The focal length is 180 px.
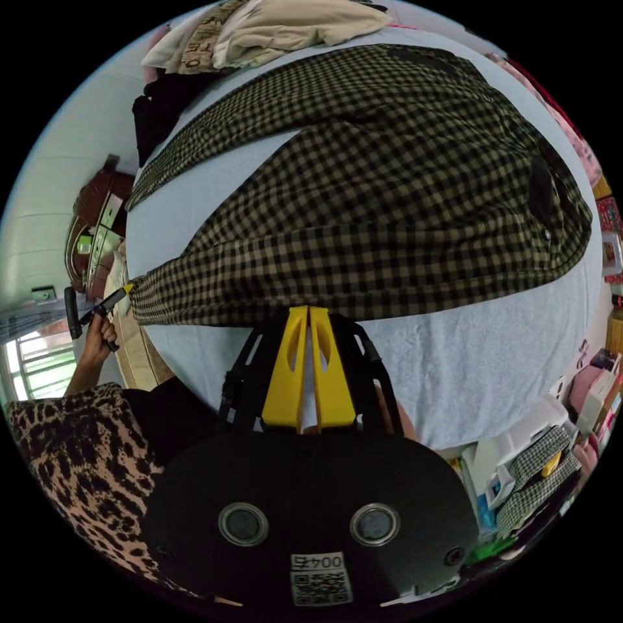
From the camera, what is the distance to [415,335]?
18.9cm

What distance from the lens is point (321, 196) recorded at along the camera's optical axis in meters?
0.185

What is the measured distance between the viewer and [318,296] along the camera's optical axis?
218 millimetres

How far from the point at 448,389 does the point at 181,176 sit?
0.675m

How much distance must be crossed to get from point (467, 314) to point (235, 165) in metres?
0.415

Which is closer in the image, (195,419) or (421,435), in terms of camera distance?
(421,435)

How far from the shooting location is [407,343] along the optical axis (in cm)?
19.3

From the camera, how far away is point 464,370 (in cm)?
17.0

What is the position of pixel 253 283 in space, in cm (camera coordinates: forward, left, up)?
(23.6, 7.8, 4.4)

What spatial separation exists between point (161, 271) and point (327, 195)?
0.323m

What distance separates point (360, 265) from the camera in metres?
0.189

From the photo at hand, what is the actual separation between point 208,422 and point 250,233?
38.1cm

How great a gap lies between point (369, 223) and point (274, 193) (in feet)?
0.463

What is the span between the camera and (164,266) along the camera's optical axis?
0.267 metres

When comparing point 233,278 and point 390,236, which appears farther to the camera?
point 233,278

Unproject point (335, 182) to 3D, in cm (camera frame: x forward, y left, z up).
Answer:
(18.9, -3.0, 16.8)

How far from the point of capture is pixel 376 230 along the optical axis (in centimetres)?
15.9

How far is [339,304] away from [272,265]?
0.096m

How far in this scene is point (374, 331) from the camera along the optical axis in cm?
20.5

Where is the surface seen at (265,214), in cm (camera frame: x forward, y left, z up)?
(21.7, 6.1, 13.7)
